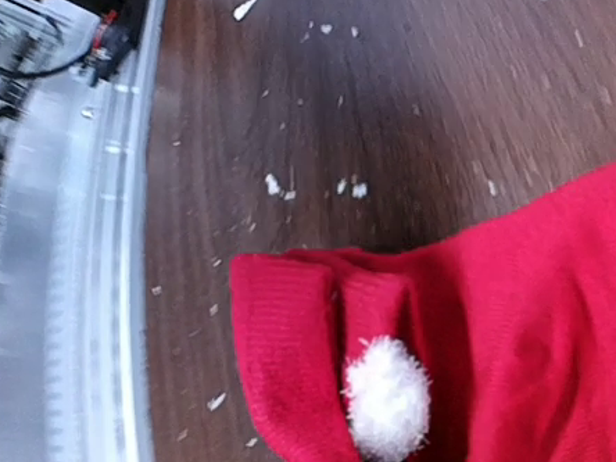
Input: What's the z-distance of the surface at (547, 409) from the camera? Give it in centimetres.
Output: 7.0 cm.
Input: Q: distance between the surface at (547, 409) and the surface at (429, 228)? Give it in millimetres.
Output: 51 mm.
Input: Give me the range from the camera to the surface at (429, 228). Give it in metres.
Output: 0.108 m.
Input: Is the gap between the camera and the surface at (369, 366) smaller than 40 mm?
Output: No.
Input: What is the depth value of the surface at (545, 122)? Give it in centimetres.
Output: 9.1 cm.
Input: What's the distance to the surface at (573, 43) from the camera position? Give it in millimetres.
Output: 89 mm.
